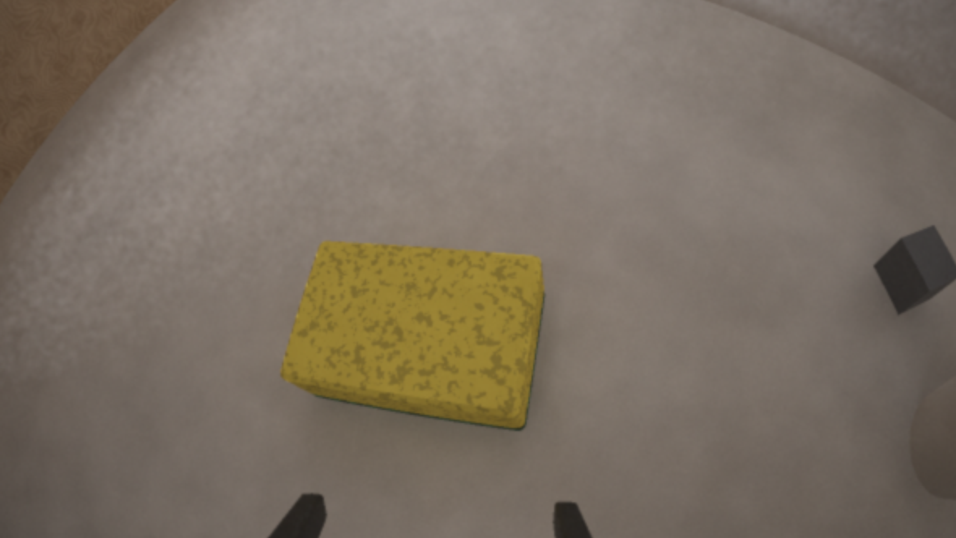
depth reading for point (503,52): 276 mm.
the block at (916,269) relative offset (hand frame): 196 mm to the right / 34 mm up / 85 mm forward.
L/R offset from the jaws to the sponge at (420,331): 15 mm to the left.
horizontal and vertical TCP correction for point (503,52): 18 mm to the right / 137 mm up.
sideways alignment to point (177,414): 148 mm to the left.
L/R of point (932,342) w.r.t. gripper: Right.
